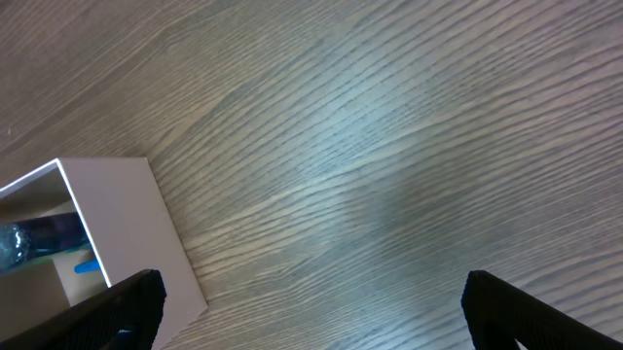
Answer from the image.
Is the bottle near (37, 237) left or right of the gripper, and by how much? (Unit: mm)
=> 255 to the left
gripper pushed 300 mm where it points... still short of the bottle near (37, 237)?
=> No
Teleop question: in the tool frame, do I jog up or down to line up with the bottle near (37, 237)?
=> down
